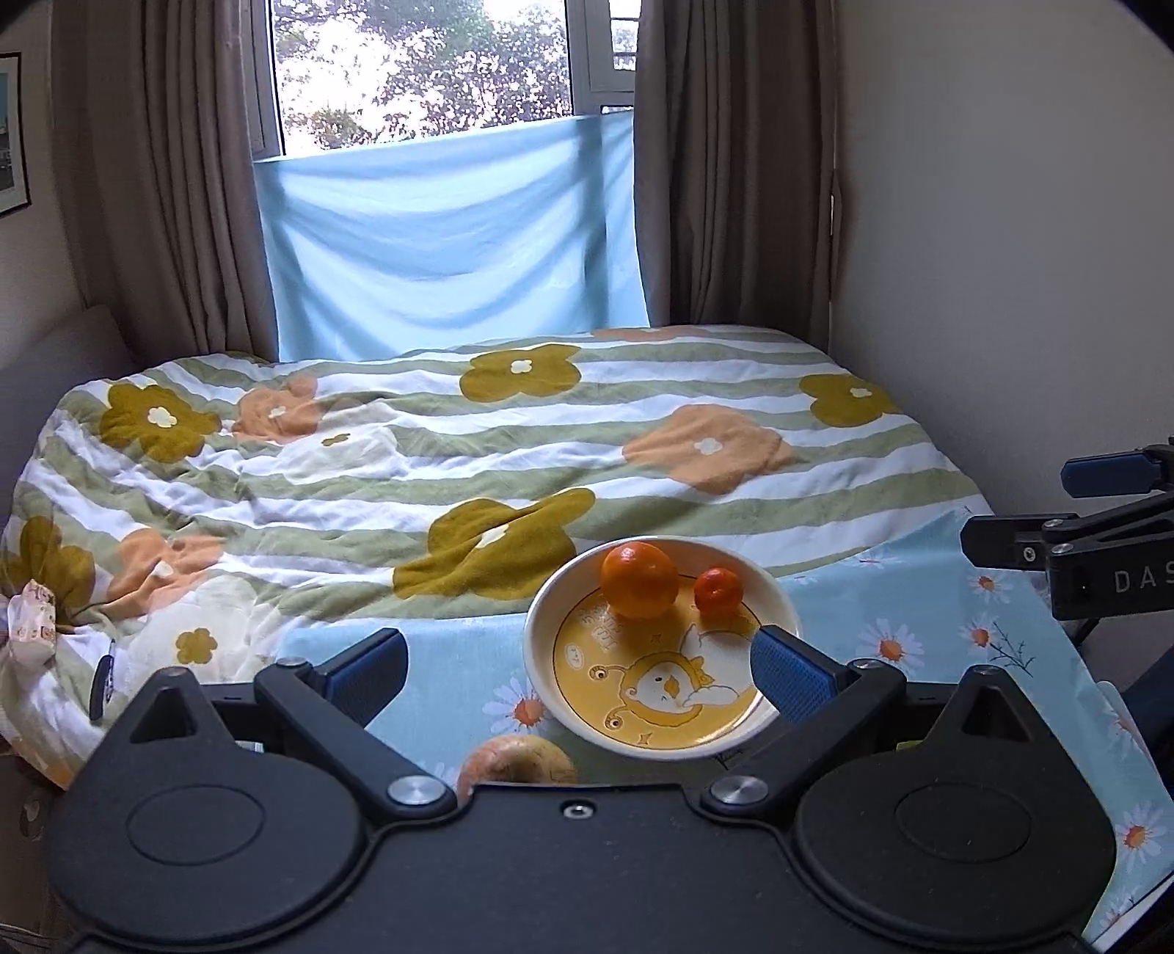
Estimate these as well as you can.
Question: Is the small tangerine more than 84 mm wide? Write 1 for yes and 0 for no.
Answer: 0

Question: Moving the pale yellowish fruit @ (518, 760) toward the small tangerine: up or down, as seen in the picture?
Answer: up

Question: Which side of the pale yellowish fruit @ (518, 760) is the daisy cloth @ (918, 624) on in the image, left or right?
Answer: right

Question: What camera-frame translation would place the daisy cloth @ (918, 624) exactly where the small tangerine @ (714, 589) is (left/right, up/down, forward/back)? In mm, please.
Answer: left by 187 mm, up by 38 mm and forward by 7 mm

